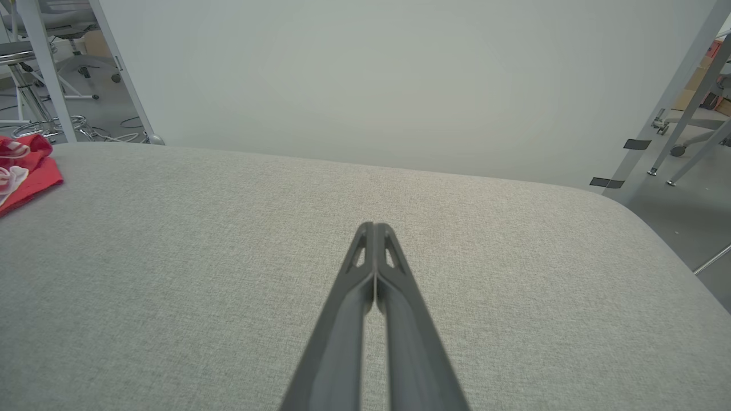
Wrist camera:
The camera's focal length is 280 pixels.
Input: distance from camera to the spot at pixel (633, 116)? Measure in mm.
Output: 506 mm
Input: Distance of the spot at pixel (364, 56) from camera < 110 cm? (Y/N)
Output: Y
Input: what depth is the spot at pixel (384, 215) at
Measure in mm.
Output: 341 mm
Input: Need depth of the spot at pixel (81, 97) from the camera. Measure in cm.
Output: 177.7 cm
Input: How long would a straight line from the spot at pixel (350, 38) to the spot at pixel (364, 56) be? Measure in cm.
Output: 4.1 cm
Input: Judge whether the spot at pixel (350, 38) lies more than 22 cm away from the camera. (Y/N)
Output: Y
